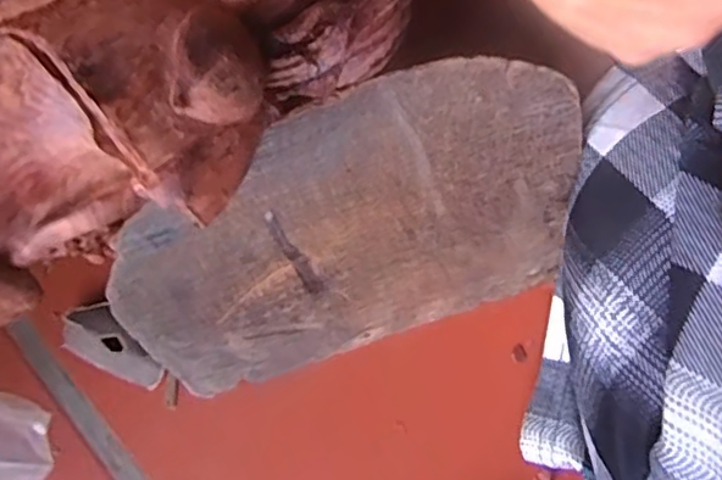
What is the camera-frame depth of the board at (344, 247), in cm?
28.6
